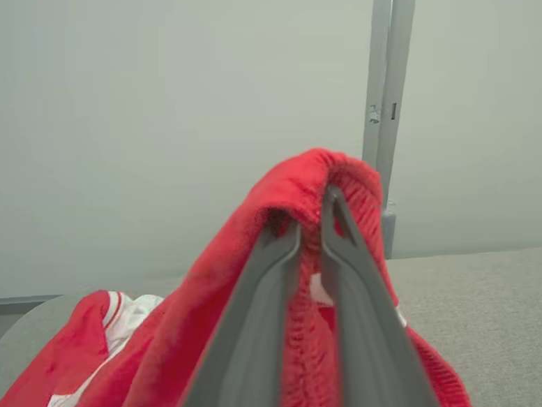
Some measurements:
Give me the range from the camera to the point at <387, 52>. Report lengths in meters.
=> 0.581 meters or so.
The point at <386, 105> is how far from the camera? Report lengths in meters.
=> Roughly 0.635 meters.
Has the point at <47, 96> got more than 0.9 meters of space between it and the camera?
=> No.
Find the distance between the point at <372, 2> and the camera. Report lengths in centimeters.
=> I'd say 52.5 centimeters.
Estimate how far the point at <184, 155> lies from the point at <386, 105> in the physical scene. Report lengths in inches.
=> Around 15.8 inches, point to point.
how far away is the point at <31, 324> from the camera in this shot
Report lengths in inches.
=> 17.4 inches or so.
